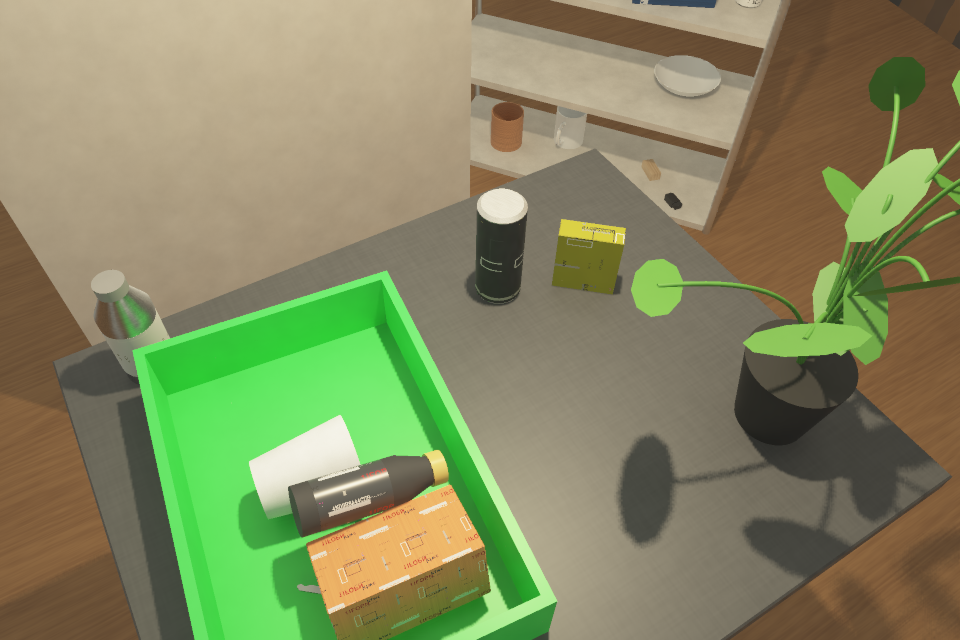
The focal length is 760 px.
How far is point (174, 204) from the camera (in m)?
1.182
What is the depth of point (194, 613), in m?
0.577
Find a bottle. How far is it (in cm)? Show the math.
Pixel: (125, 318)
Opposite edges: (104, 337), (154, 308)
Size in pixels = sqrt((154 - 104)**2 + (337 - 308)**2) = 58 px
True size ~ 5.3 cm
Depth = focal length * true size / size in pixels = 760 * 5.3 / 58 = 69.4 cm
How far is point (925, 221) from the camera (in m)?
1.962
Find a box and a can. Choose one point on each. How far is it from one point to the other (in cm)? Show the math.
Box: pixel (400, 567), depth ~ 59.4 cm
Can: pixel (500, 245), depth ~ 79.6 cm
Gap in the image plane ~ 28.5 cm
Depth gap = 79.6 - 59.4 = 20.2 cm
Straight-line distance = sqrt(gap in the image plane**2 + depth gap**2) = sqrt(28.5**2 + 20.2**2) = 34.9 cm
